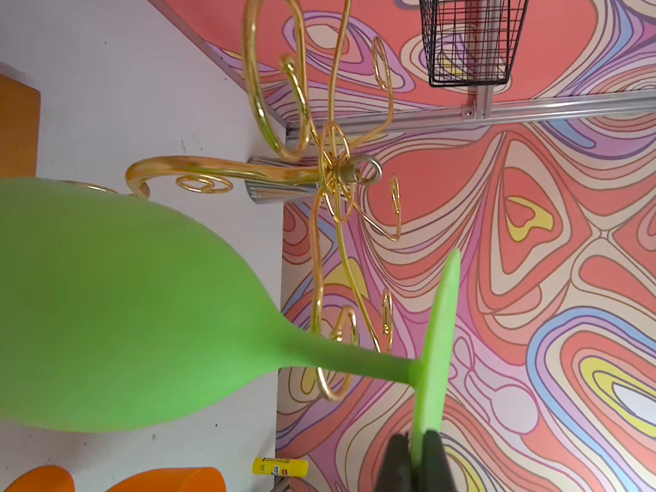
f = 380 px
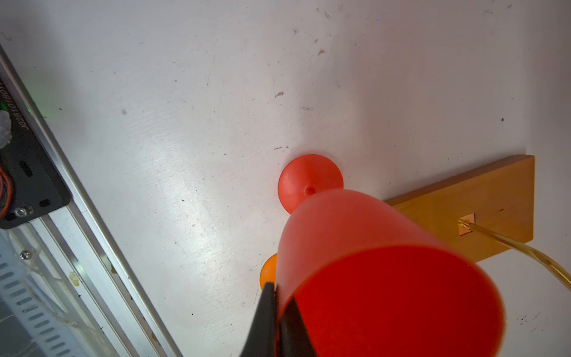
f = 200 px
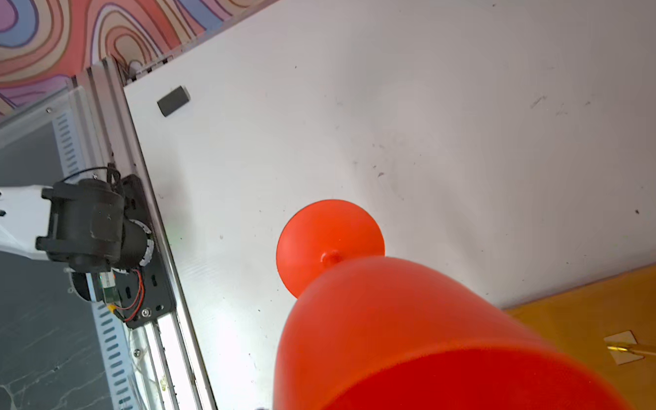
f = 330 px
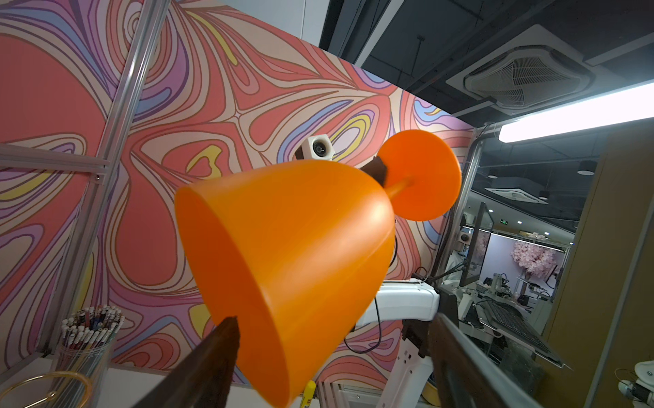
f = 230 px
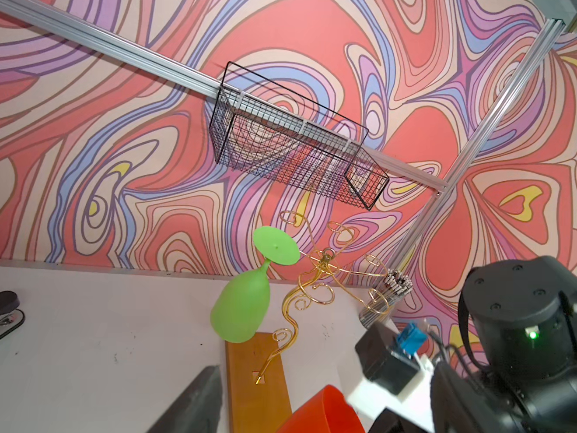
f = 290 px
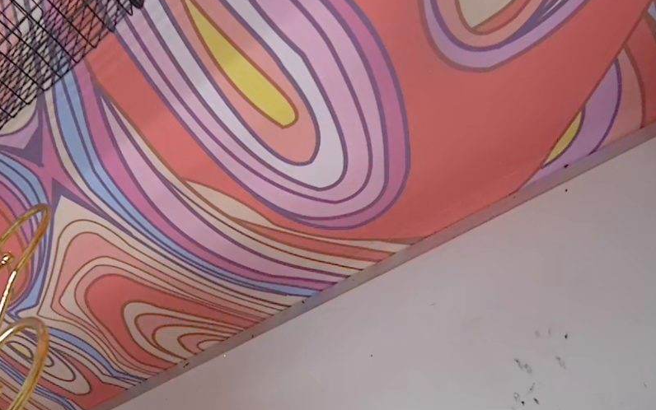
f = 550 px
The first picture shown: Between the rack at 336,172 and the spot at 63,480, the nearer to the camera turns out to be the rack at 336,172.
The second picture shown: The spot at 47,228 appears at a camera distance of 8 inches.
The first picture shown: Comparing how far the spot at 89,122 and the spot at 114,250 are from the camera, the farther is the spot at 89,122.
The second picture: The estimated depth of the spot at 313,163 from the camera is 9 inches.
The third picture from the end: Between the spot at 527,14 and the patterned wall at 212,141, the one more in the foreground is the patterned wall at 212,141.
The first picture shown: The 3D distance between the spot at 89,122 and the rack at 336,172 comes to 14 inches.
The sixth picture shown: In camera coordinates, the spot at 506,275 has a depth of 20 inches.
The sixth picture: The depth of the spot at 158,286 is 25 inches.
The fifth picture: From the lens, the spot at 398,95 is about 30 inches away.
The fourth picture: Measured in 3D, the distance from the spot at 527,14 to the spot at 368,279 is 97 inches.
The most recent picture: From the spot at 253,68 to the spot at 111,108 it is 5 inches.
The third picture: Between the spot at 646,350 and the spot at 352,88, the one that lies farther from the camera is the spot at 352,88.
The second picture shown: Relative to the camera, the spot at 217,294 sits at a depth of 10 inches.
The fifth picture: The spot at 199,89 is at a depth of 23 inches.
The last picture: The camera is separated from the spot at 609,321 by 17 inches.
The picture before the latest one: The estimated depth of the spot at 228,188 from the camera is 30 inches.
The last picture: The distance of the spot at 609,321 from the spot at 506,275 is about 4 inches.
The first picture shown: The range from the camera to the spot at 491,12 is 20 inches.
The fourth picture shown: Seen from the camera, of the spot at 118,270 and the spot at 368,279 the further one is the spot at 118,270.
